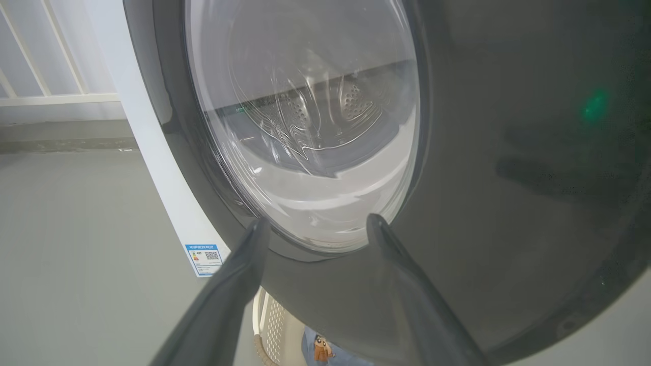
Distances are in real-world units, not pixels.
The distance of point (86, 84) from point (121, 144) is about 31.8 centimeters.
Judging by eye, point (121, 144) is 118.6 centimeters from the camera.
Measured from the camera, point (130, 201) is 87.5 centimeters away.
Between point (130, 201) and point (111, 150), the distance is 55.9 centimeters.
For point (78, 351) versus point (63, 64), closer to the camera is point (78, 351).
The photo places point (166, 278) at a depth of 61.8 centimeters.
